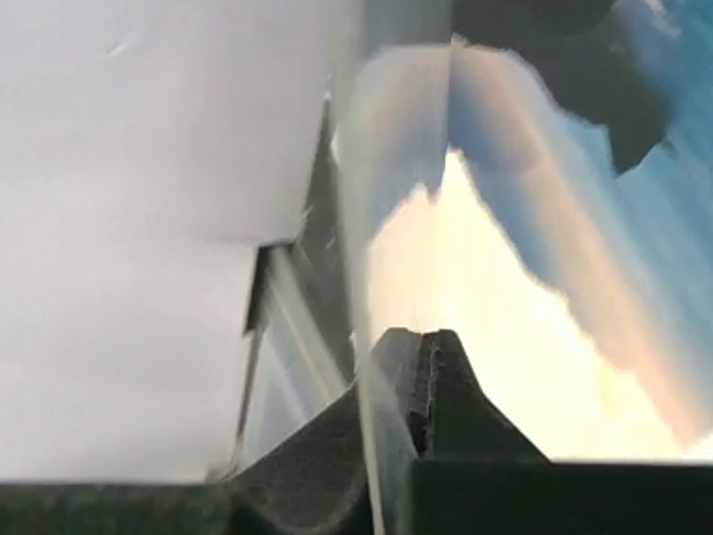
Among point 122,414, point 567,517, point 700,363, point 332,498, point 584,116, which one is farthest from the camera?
point 122,414

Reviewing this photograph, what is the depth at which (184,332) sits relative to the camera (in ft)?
2.269

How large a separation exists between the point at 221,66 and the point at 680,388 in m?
0.379

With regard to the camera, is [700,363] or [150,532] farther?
[700,363]

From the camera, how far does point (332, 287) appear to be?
0.563 metres

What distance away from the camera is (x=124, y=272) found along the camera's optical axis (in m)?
0.627

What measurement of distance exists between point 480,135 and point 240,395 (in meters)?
0.472

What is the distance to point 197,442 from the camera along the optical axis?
79.3cm

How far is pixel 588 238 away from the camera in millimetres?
308

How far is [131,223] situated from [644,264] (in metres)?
0.414

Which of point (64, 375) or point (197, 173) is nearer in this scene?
point (197, 173)

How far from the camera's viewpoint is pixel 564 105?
1.025 ft

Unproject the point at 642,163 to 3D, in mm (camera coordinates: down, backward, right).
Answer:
(-37, -277, 102)

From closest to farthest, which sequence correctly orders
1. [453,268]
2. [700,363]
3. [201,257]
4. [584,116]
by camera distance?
[700,363] < [584,116] < [453,268] < [201,257]

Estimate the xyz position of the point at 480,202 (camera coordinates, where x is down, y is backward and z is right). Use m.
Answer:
(-0.030, -0.374, 0.058)

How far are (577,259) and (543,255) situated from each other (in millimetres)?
21

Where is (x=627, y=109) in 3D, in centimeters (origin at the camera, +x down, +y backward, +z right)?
(-5.7, -28.1, 9.7)

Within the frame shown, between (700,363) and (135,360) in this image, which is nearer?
(700,363)

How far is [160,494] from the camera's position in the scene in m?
0.035

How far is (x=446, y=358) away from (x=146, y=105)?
1.509ft

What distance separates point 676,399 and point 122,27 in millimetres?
389

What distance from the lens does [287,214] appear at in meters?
0.637

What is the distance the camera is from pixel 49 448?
2.352 feet
